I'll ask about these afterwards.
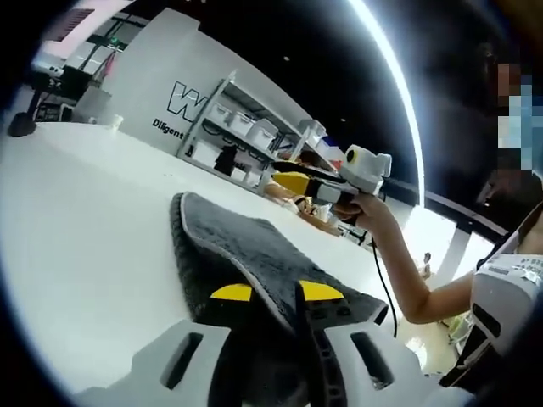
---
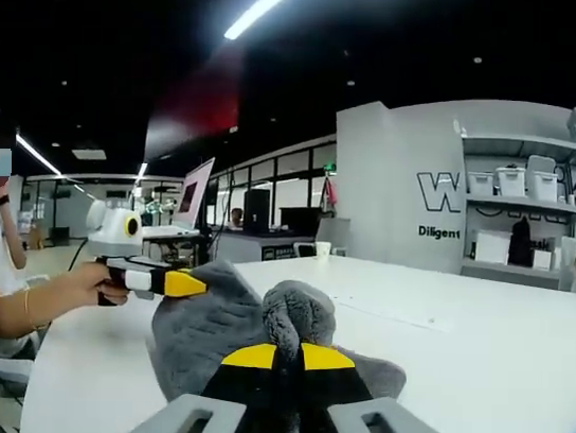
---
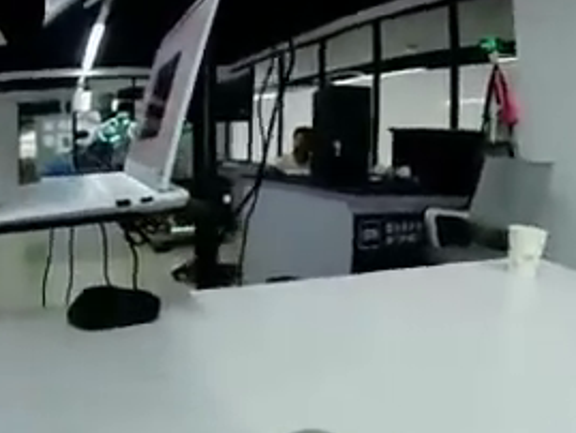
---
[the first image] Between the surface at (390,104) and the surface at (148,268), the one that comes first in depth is the surface at (148,268).
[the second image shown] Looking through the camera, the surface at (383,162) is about 252 centimetres away.
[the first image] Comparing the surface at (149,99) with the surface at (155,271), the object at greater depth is the surface at (149,99).
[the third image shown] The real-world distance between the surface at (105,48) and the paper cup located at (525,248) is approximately 530 centimetres.
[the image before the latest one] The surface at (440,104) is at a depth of 208 centimetres.
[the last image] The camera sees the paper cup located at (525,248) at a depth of 70 centimetres.
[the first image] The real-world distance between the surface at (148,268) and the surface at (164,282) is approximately 2 centimetres.
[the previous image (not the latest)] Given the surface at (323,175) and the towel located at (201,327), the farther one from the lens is the surface at (323,175).
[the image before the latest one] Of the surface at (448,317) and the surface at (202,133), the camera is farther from the surface at (202,133).
